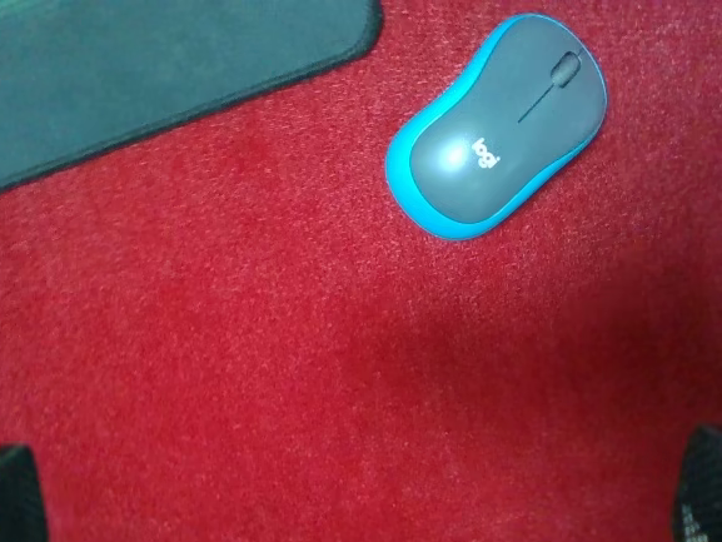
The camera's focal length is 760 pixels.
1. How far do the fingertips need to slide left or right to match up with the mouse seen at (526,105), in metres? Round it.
right: 0.07 m
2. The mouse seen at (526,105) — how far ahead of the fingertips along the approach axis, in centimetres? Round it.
around 18 cm
